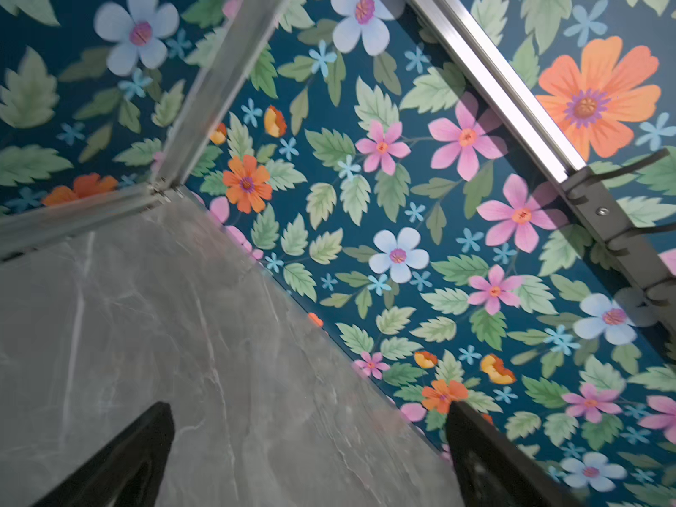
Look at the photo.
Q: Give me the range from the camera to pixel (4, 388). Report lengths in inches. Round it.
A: Roughly 7 inches
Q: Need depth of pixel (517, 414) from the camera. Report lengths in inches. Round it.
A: Roughly 20 inches
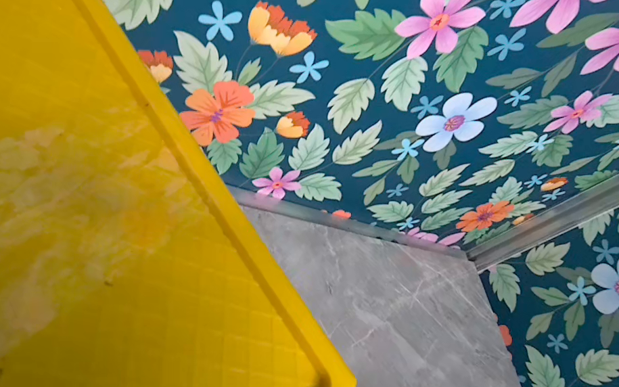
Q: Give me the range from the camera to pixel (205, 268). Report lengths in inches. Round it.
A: Roughly 6 inches
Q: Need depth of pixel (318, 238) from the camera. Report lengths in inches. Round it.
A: Roughly 22 inches
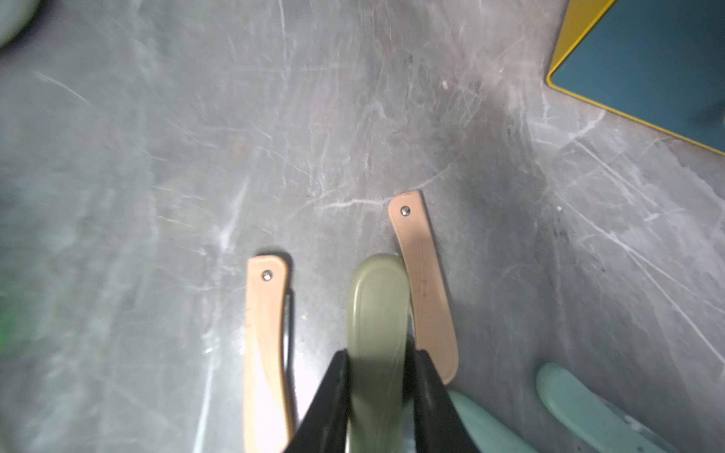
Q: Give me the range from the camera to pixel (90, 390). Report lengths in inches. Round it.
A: Roughly 5 inches
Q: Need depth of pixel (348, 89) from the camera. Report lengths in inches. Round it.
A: Roughly 7 inches
